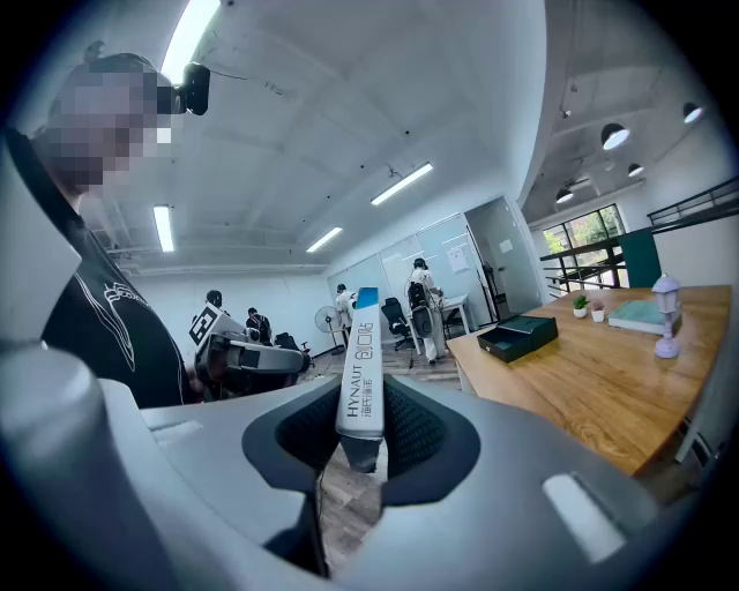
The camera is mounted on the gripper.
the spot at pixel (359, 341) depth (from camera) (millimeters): 117
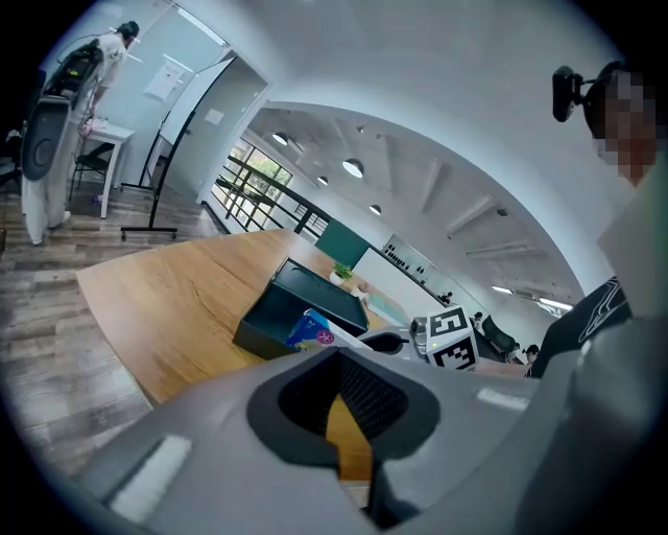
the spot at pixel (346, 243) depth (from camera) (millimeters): 1333
